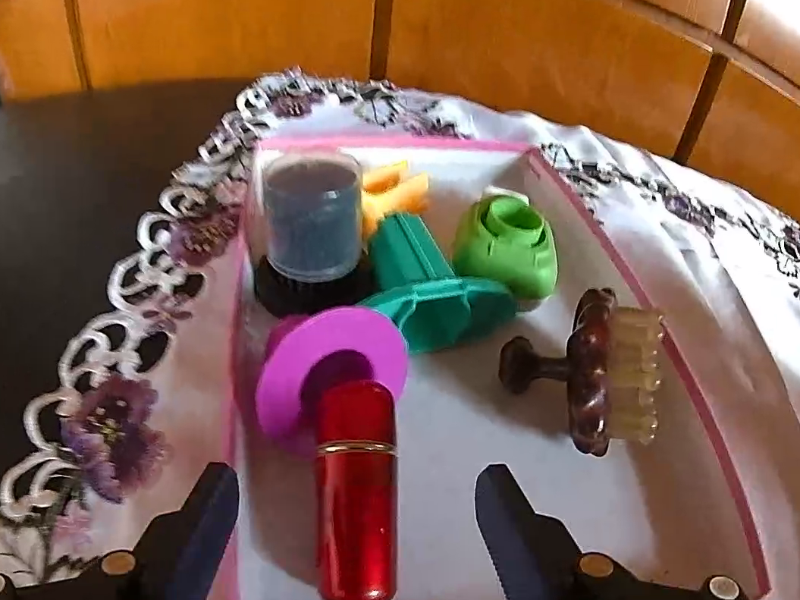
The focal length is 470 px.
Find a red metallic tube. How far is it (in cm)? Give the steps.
Pixel: (354, 492)
Endpoints: (316, 492), (397, 491)
Span in the image = sqrt((397 - 316)^2 + (492 - 491)^2) = 81 px
Physical span ≈ 2.5 cm
Depth = focal length * physical span / span in the image = 470 * 2.5 / 81 = 14.5 cm
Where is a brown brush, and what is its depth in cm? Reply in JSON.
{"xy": [600, 371], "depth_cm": 14.7}
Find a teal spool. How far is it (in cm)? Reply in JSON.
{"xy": [424, 289], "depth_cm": 18.0}
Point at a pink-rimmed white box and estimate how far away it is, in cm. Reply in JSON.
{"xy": [473, 425], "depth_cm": 18.4}
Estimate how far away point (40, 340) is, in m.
0.21
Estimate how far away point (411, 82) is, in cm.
45.3
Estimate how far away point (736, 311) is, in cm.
25.4
